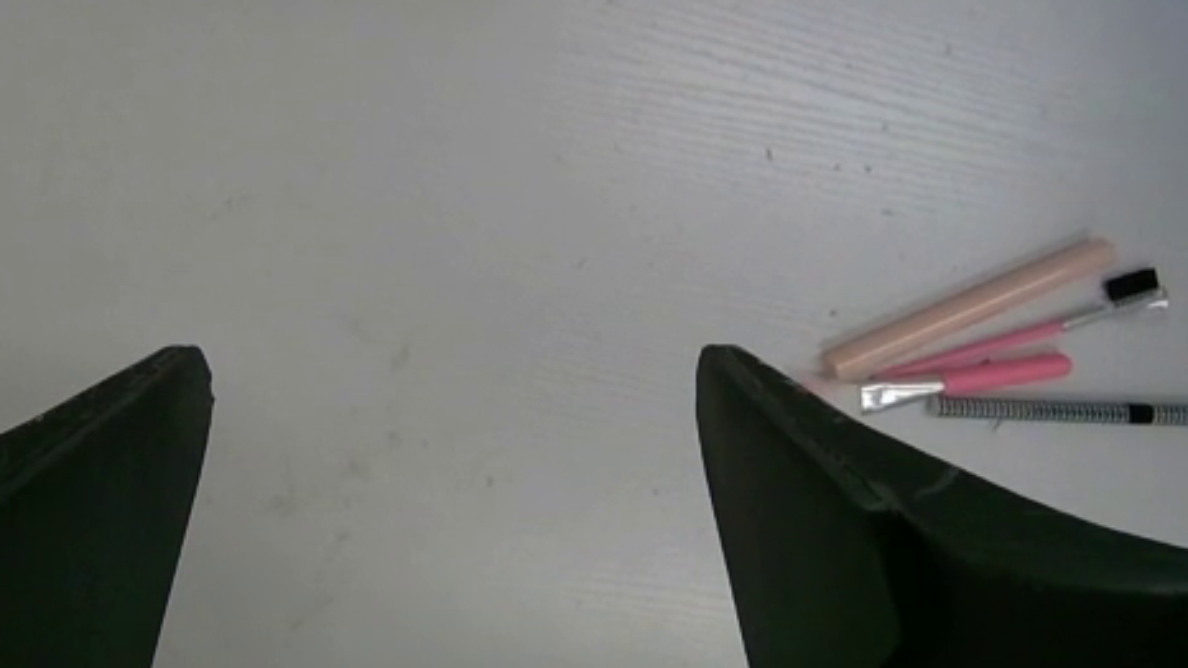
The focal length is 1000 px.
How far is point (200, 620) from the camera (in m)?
0.419
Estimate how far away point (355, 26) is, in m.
0.414
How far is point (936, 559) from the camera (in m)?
0.071
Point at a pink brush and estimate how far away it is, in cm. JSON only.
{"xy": [1046, 368], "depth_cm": 42.3}
